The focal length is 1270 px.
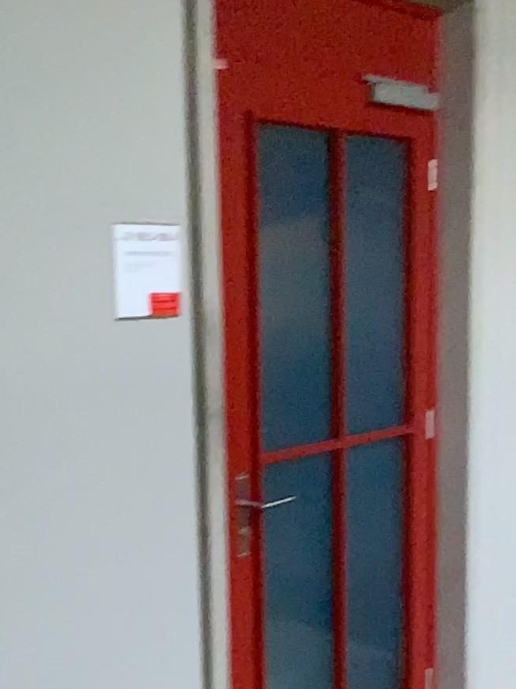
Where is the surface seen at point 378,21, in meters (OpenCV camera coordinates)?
(0.36, -0.94, 3.84)

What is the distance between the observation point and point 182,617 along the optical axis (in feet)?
10.2

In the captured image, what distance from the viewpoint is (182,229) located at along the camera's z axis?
120 inches

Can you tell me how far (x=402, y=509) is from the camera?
4183 millimetres

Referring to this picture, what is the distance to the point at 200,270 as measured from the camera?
10.2ft

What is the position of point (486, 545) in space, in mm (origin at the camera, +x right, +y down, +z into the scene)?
(798, 700, 4378)

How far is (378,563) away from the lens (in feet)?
14.0

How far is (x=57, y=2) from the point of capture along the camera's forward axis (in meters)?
2.73

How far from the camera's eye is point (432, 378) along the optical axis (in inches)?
160

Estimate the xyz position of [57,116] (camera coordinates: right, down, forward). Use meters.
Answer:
(-0.42, -0.48, 2.74)

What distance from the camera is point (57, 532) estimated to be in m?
2.76

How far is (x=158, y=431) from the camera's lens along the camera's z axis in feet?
9.94
